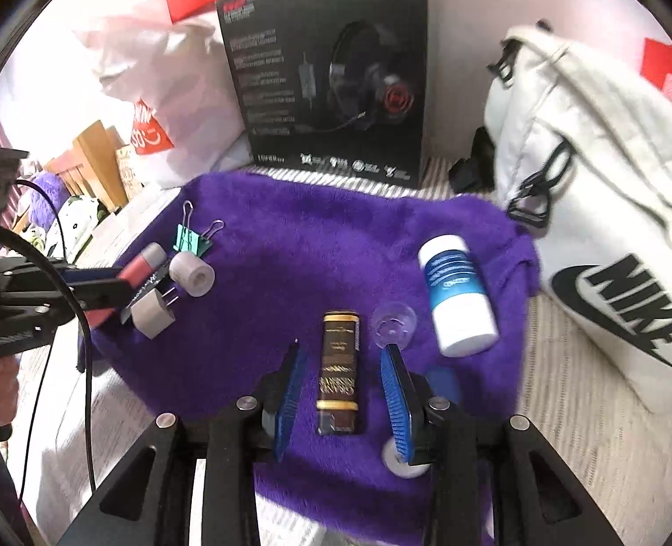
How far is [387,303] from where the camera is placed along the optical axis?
0.609ft

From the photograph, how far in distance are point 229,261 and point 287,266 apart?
0.187 feet

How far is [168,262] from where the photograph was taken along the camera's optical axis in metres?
0.22

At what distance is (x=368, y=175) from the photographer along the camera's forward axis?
0.917 ft

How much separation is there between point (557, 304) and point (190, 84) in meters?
0.41

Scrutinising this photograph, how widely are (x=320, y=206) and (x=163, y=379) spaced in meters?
0.19

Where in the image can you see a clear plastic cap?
(392, 324)

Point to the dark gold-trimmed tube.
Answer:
[339,371]

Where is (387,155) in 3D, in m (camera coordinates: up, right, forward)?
(0.118, 0.051, 0.251)

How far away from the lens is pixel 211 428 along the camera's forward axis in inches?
2.39

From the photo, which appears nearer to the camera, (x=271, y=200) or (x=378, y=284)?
(x=378, y=284)

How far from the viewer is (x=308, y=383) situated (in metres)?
0.16

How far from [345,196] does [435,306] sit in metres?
0.11

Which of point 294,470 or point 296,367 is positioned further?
point 294,470

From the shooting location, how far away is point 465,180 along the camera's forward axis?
0.844 ft

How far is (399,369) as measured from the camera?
93mm

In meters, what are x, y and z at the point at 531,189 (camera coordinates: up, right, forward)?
(0.053, 0.120, 0.132)

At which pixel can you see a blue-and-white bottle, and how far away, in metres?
(456, 300), 0.143 metres

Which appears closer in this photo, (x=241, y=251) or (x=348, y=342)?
(x=348, y=342)

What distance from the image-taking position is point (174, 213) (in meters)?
0.25
